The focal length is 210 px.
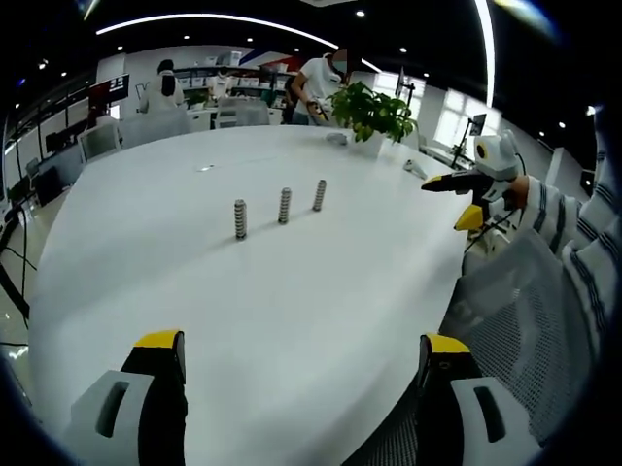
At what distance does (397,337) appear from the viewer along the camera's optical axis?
0.638ft

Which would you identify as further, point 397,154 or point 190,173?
point 397,154

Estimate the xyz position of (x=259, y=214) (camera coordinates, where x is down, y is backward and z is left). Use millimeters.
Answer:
(-48, -337, 77)

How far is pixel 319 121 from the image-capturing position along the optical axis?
140.4cm

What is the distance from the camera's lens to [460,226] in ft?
0.714

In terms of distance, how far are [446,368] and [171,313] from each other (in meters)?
0.231

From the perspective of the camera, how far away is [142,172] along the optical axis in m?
0.426

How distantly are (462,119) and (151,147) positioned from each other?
6205 mm

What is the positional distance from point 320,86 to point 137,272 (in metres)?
1.666

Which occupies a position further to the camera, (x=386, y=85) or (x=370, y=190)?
(x=386, y=85)

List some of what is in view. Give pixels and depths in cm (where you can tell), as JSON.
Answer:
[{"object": "potted plant", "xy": [374, 112], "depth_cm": 67.2}, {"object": "mesh chair", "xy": [525, 320]}]

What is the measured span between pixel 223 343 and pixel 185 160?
22.00 inches

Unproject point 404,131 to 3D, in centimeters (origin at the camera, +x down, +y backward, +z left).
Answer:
(-52.3, -78.6, -46.7)

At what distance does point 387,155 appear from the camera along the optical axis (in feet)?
3.207

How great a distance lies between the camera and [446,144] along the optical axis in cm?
408.6

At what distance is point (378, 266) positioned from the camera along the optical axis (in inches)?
11.10

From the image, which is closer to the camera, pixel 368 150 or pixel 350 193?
pixel 350 193

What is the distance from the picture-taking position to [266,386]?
14.1cm
